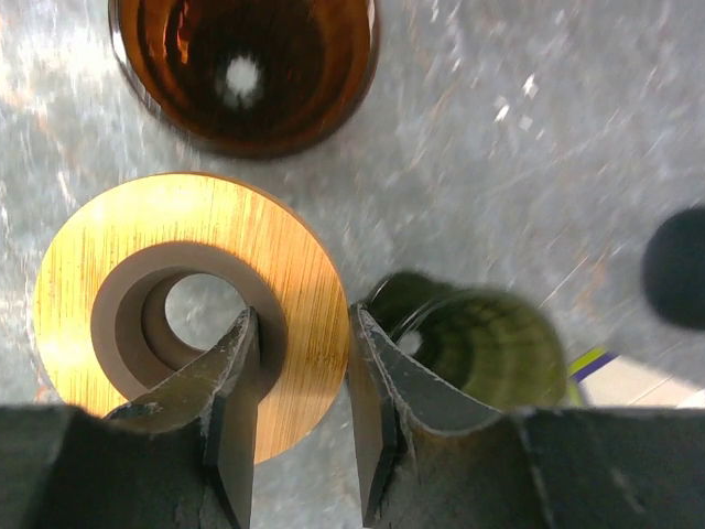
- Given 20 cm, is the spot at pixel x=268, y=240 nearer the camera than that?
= yes
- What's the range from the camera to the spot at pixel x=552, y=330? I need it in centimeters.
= 24.0
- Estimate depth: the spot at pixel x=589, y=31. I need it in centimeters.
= 31.7
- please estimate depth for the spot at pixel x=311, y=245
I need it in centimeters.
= 14.1
